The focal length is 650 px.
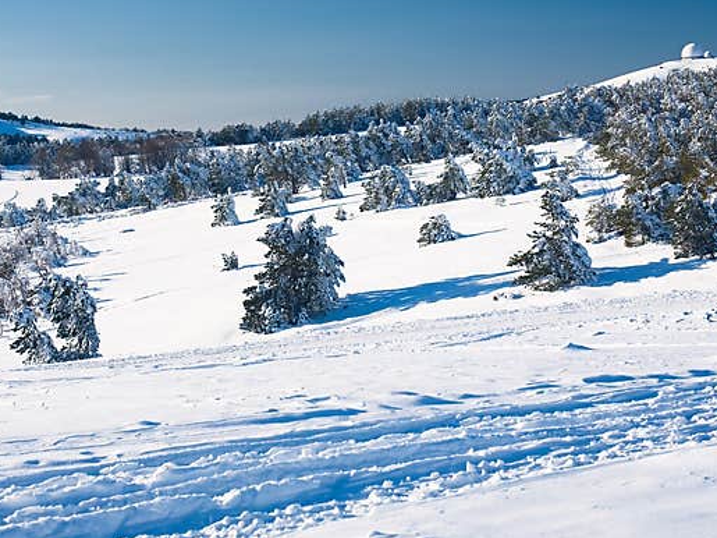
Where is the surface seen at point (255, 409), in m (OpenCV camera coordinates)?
(-1.44, 1.94, 9.25)

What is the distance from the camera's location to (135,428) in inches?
335

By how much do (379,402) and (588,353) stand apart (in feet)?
17.0

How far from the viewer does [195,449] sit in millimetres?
7543

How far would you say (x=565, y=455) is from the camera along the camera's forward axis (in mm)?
7080

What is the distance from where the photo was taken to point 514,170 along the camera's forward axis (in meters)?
64.3

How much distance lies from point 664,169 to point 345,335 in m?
39.5

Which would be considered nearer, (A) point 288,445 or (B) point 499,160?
(A) point 288,445

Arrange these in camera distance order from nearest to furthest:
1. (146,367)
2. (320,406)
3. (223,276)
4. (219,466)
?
1. (219,466)
2. (320,406)
3. (146,367)
4. (223,276)

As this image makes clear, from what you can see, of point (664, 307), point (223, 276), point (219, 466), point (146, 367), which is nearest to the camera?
point (219, 466)

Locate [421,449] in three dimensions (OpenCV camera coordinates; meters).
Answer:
(0.70, 1.99, 7.37)

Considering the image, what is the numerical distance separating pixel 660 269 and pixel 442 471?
28480mm

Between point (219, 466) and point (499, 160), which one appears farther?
point (499, 160)

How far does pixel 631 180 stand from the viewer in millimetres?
51612

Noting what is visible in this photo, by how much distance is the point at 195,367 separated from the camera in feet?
44.6

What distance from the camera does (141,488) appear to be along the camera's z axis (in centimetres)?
653

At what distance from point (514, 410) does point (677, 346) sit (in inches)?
235

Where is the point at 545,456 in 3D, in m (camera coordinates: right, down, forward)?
(1.99, 1.98, 7.08)

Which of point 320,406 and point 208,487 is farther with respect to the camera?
point 320,406

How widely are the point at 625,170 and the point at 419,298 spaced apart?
124ft

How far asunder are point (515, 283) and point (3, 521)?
2903cm

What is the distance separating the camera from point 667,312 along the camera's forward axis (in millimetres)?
17843

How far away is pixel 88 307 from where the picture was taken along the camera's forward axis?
3014cm
